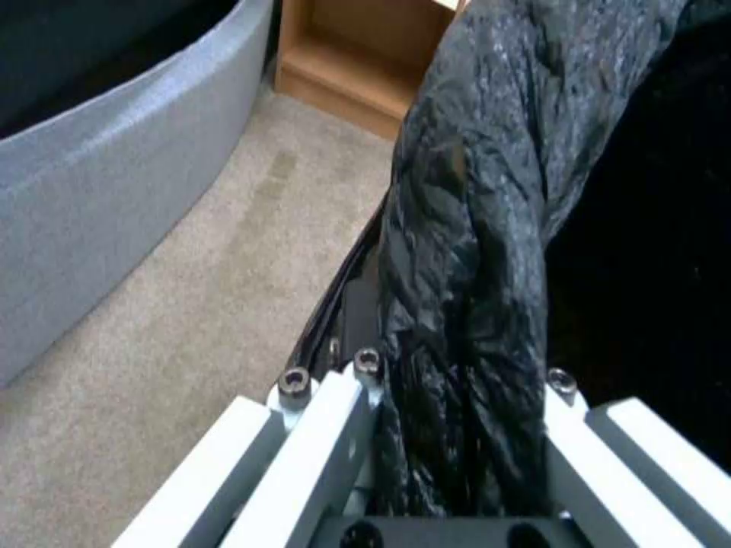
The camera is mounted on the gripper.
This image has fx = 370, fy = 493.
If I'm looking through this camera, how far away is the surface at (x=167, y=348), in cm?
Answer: ~48.3 centimetres
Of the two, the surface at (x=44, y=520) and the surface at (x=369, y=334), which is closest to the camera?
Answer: the surface at (x=369, y=334)
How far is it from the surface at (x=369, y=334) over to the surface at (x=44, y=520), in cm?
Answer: ~42.9 centimetres
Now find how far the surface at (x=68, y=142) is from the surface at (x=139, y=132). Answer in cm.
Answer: ~8.3 centimetres
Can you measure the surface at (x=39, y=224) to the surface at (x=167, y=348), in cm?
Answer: ~17.3 centimetres
